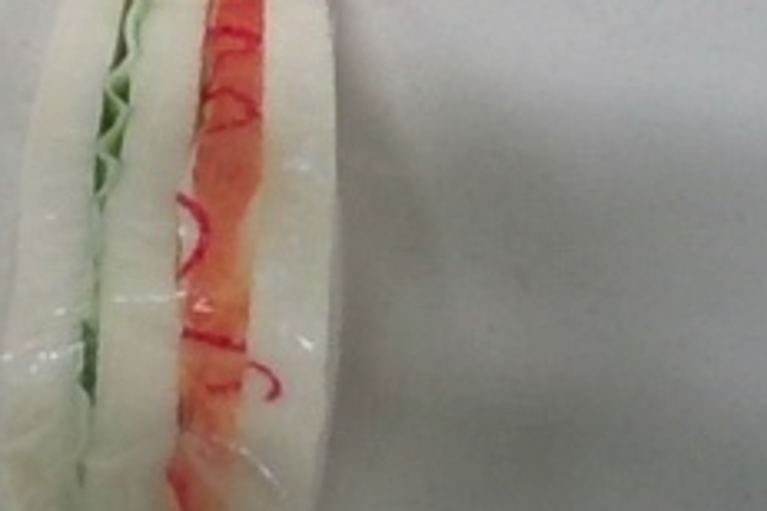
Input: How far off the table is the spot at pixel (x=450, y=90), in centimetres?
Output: ~0.0 cm
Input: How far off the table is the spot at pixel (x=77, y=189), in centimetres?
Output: ~6.1 cm
